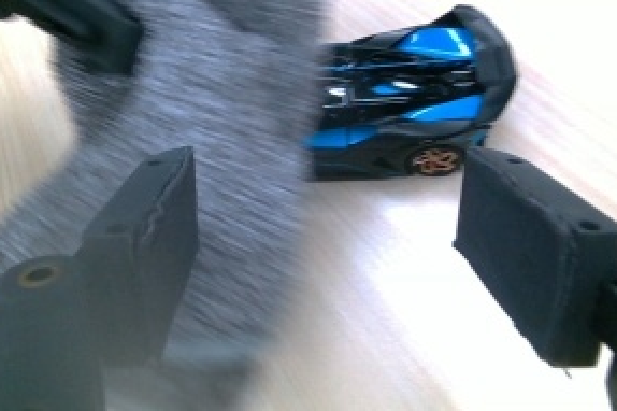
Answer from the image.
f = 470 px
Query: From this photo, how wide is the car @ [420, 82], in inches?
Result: Close to 3.0in.
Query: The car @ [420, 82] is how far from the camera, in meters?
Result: About 0.187m from the camera.
